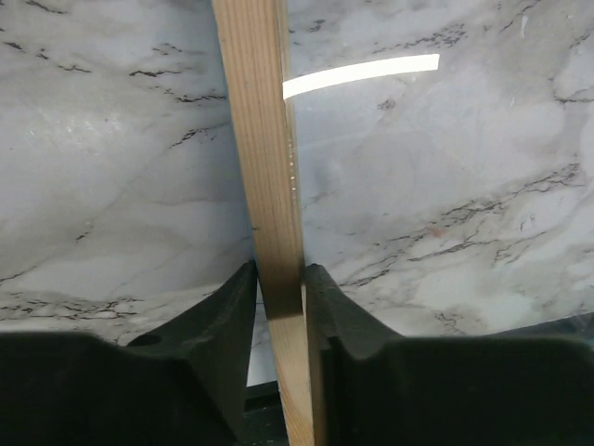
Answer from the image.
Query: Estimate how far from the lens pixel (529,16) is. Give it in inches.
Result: 4.6 inches
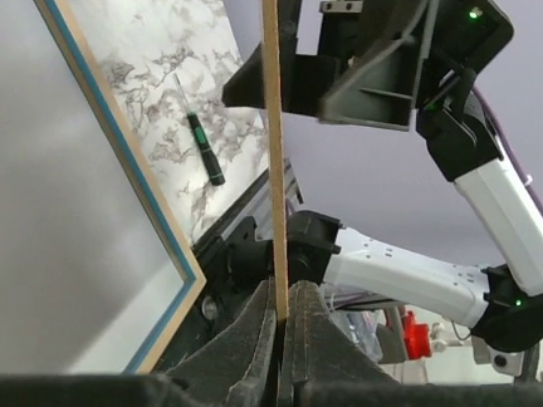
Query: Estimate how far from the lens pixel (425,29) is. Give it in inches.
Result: 13.6 inches
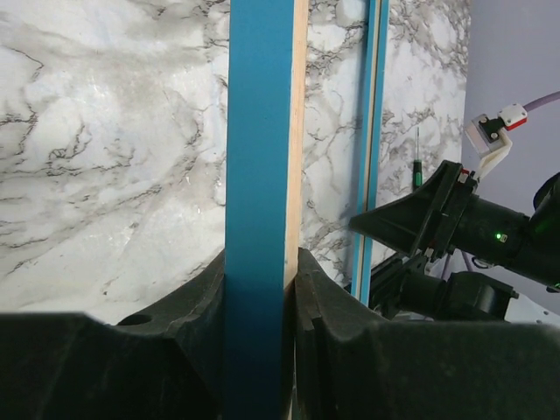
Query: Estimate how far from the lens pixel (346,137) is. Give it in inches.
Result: 15.6 inches
